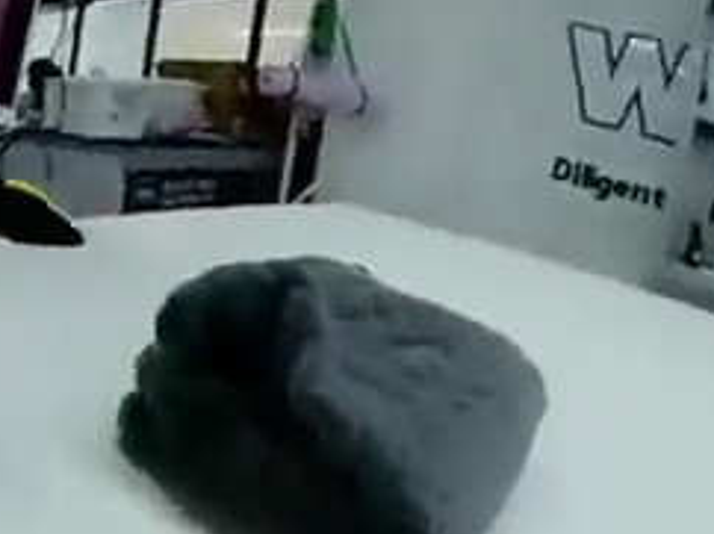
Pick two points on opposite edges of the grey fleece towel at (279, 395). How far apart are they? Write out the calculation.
True span ~ 16.8 cm
Endpoints: (157, 339), (502, 498)
Span in the image = sqrt((502 - 157)**2 + (498 - 339)**2) = 380 px
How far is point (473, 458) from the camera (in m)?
0.250
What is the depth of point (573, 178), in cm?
250.2
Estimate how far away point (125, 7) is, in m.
4.449
